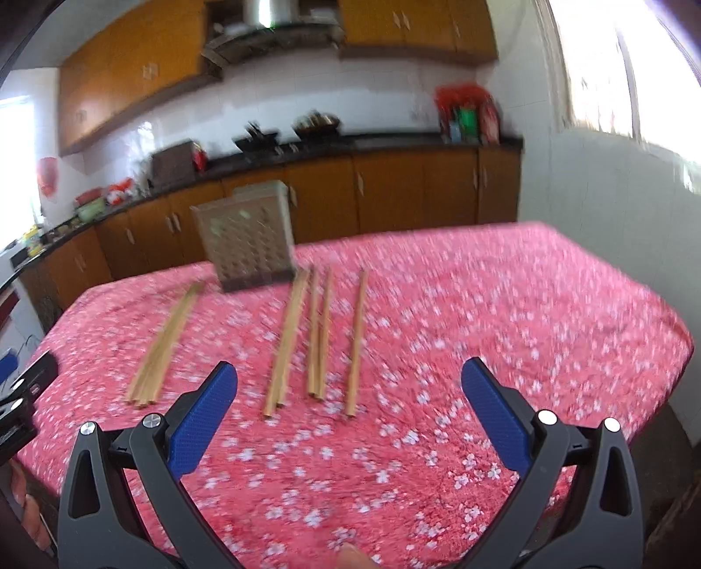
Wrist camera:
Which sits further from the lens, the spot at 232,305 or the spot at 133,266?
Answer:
spot at 133,266
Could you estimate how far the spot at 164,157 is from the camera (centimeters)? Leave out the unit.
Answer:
158
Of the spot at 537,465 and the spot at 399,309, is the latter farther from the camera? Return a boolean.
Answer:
true
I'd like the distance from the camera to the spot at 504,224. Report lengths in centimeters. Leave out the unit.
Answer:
166
